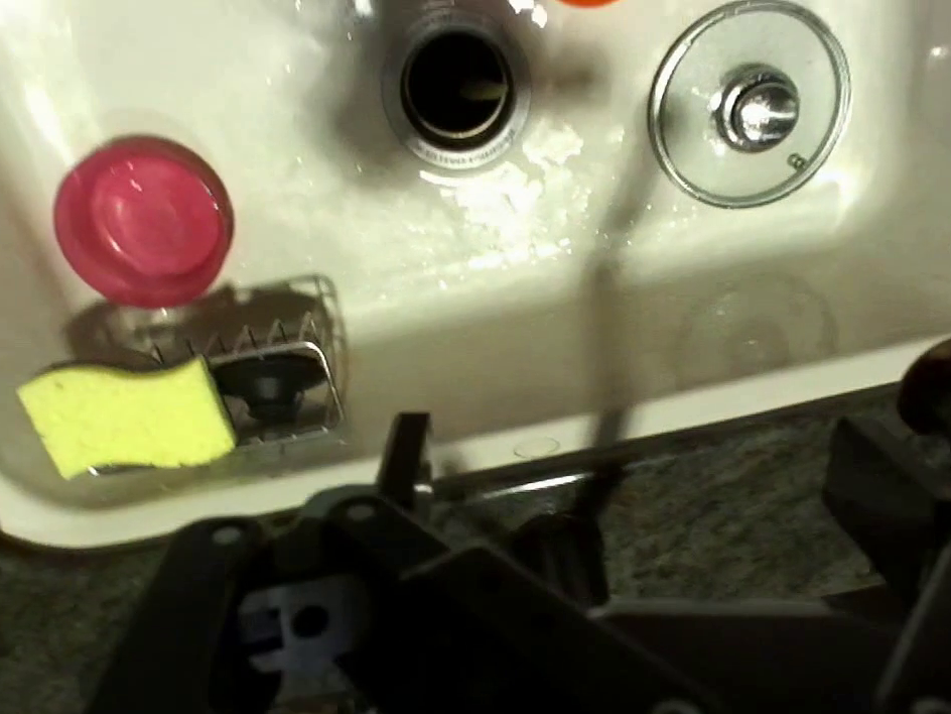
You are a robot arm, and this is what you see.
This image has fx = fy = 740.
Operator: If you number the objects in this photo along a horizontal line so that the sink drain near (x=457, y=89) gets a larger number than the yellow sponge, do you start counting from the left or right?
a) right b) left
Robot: b)
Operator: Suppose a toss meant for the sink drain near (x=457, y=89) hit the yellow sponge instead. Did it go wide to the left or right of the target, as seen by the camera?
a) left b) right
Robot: a)
